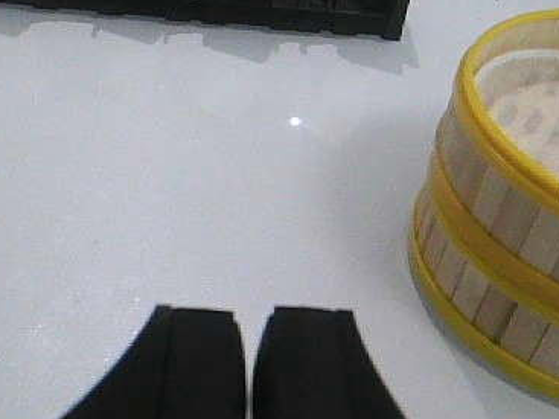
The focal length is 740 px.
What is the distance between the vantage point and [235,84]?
0.610m

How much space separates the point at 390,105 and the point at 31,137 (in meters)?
0.283

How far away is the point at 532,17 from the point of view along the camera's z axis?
18.21 inches

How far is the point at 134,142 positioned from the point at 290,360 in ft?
1.510

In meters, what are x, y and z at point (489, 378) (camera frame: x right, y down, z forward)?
(0.117, 0.094, 0.426)

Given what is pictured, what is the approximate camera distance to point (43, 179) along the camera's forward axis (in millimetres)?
503

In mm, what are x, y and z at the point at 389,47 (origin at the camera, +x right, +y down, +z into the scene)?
(99, -146, 678)

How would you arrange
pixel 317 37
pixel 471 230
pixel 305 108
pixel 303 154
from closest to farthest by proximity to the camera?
1. pixel 471 230
2. pixel 303 154
3. pixel 305 108
4. pixel 317 37

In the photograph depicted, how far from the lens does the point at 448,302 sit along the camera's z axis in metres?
0.440

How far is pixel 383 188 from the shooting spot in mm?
535

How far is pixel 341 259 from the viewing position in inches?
18.89

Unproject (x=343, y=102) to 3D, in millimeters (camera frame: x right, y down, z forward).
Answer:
(52, -87, 609)

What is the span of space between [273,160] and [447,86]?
0.190 metres

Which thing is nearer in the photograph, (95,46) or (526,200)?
(526,200)

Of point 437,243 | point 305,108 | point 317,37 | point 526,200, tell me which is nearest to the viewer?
point 526,200

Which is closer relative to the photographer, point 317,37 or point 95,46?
point 95,46

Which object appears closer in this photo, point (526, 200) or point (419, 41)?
point (526, 200)

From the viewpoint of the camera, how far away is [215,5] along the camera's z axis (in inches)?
26.15

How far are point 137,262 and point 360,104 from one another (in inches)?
9.69

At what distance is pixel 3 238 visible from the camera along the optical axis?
1.508 ft

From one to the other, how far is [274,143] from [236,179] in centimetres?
5.1

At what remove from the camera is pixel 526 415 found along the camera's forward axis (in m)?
0.412

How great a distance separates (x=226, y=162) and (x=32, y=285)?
167 millimetres
